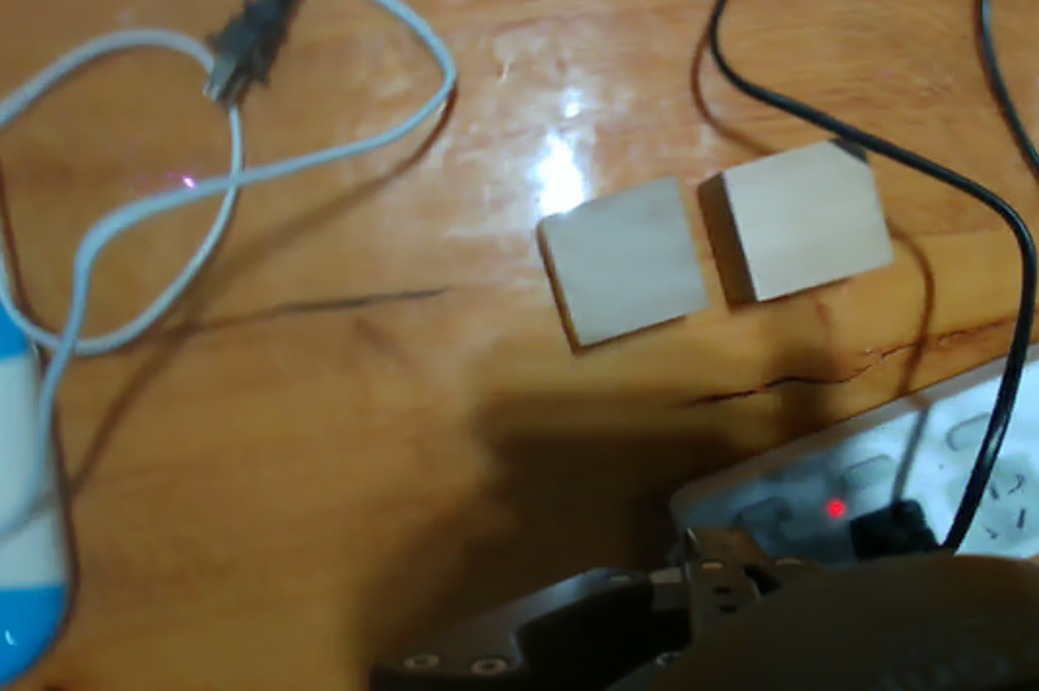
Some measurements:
Query: For this image, determine the depth of the wooden block seen at <618, 243>.
Result: About 11.9 inches
Query: How wide does the hand have to open to take the wooden block seen at <618, 243>?
Result: About 2.0 inches
